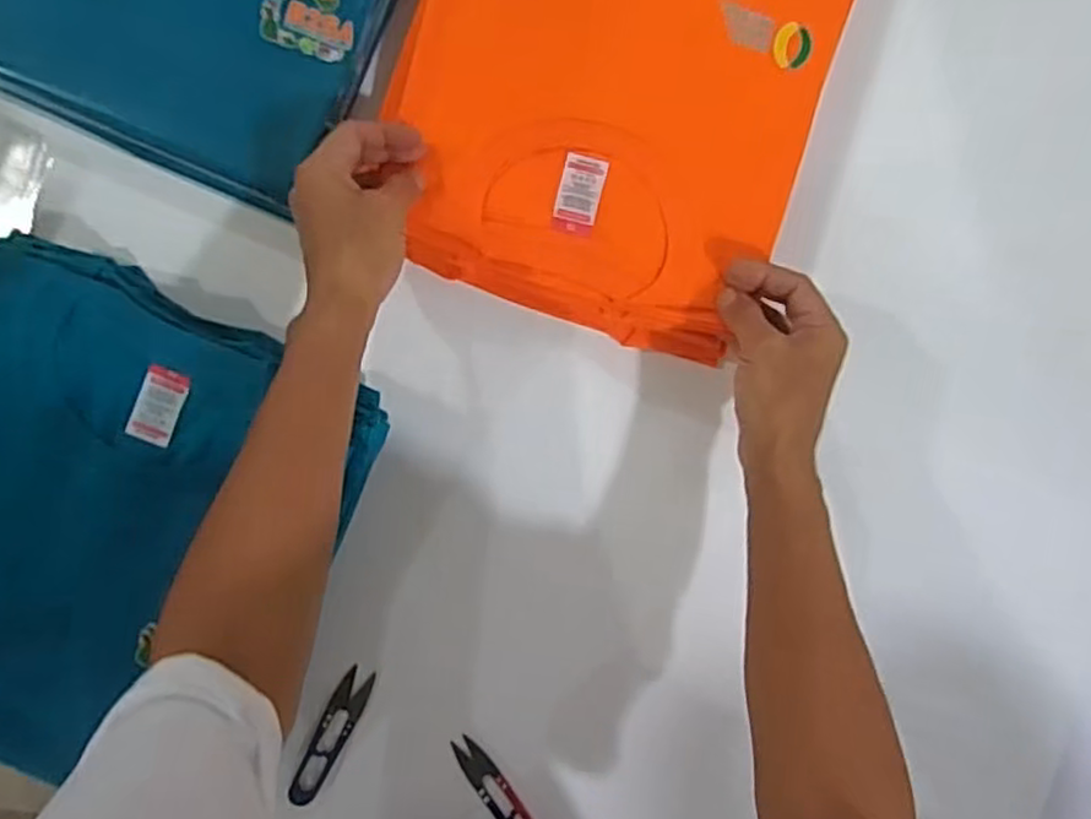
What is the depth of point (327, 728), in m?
0.612
